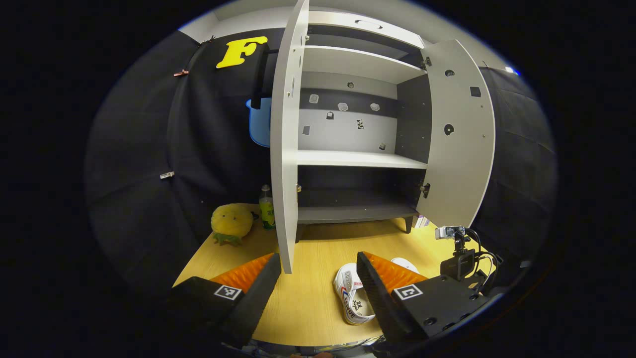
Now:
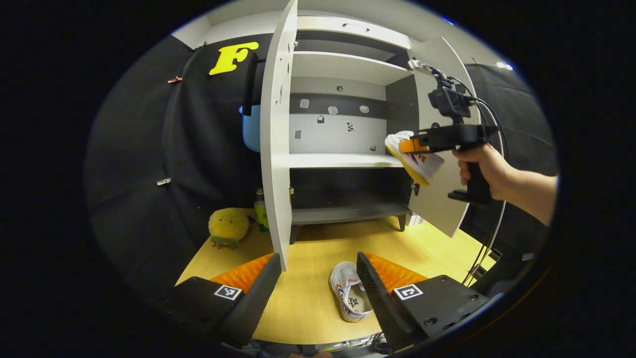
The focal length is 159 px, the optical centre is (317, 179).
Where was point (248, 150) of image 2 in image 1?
[254, 145]
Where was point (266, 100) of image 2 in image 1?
[278, 92]
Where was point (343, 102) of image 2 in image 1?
[353, 99]
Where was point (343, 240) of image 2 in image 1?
[348, 241]
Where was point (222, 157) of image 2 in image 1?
[228, 151]
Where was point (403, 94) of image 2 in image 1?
[415, 93]
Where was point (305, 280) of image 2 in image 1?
[308, 281]
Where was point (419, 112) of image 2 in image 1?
[432, 111]
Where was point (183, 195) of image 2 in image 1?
[186, 189]
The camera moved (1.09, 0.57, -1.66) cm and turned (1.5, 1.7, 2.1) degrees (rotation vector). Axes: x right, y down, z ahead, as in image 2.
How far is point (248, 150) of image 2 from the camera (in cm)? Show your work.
Same point in image 1: (254, 145)
Lens distortion: too large to triangulate
Depth by eye ≈ 76.4 cm
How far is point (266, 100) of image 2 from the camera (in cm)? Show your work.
Same point in image 1: (278, 92)
Lens distortion: too large to triangulate
Depth by eye ≈ 18.2 cm
